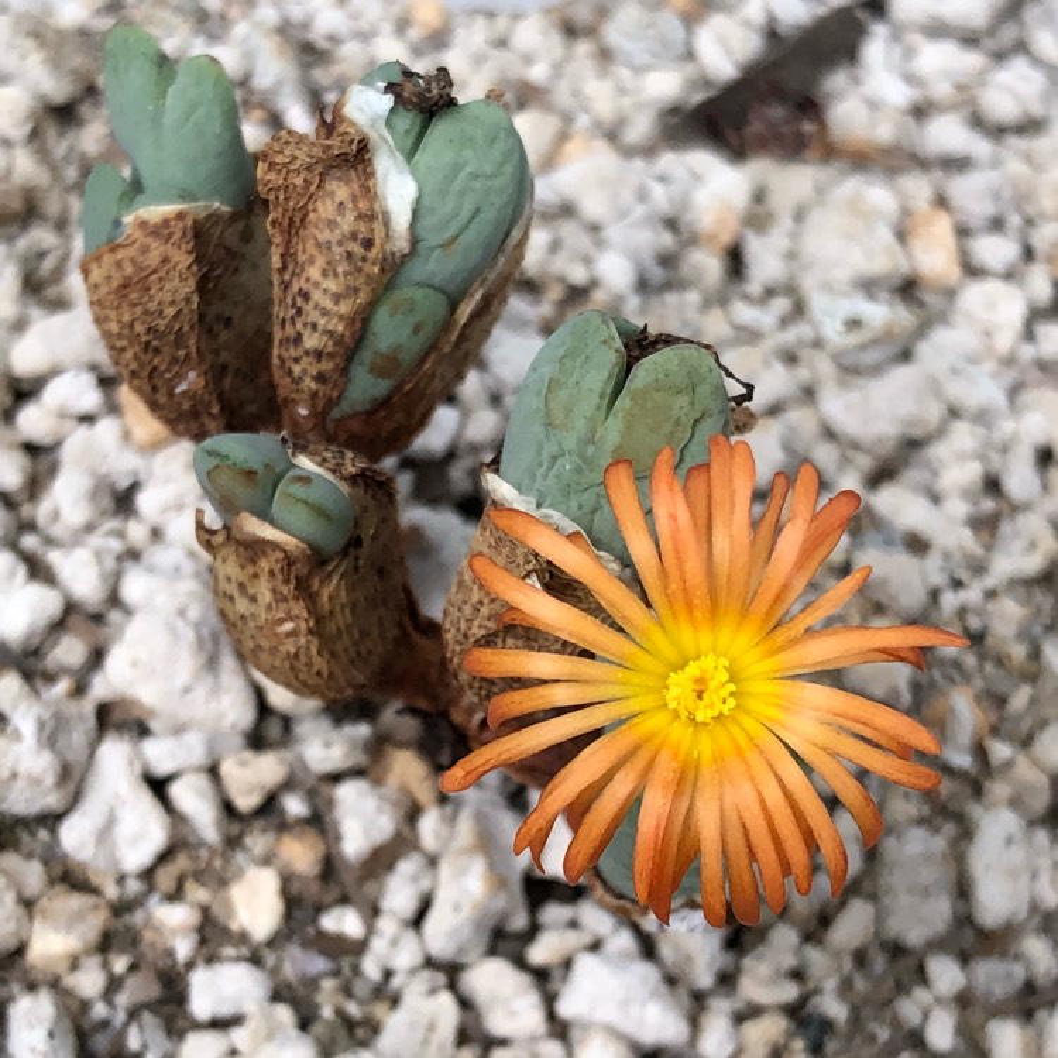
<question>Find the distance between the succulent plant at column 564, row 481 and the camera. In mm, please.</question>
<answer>Roughly 97 mm</answer>
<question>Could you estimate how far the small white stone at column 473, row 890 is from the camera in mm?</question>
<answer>Roughly 114 mm</answer>
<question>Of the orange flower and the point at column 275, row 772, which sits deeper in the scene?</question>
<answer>The point at column 275, row 772</answer>
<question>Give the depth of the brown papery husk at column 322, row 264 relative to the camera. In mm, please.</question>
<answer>Roughly 102 mm</answer>
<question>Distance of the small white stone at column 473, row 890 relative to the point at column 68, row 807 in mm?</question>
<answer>Roughly 25 mm</answer>
